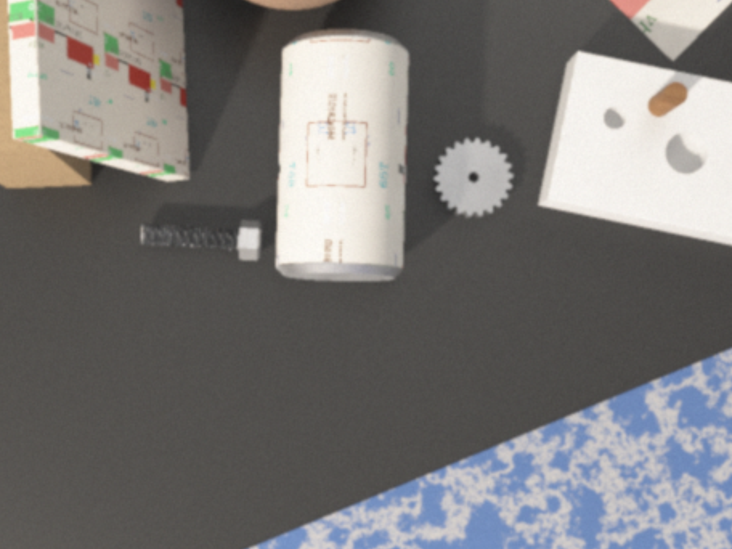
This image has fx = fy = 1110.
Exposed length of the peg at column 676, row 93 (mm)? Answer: 27mm.
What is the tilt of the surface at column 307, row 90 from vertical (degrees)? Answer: 53 degrees.
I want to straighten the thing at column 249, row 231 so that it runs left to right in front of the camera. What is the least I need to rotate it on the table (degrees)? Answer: 3 degrees.
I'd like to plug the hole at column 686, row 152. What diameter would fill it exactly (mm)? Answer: 23mm.
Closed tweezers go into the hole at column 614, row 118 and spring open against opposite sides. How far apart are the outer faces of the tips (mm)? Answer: 12mm.
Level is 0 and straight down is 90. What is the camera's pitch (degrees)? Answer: 85 degrees.
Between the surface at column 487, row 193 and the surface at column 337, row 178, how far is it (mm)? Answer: 101mm.
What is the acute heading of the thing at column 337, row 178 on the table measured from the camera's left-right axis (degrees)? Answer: 88 degrees.
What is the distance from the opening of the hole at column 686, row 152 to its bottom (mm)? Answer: 11mm.
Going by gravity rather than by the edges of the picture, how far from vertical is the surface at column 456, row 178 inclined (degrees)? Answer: 90 degrees.
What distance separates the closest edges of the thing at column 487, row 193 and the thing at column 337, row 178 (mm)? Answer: 23mm.
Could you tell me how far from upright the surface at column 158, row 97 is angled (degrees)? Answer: 21 degrees.
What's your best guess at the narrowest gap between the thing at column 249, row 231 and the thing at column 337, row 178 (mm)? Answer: 12mm.
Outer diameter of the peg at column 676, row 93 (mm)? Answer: 12mm.
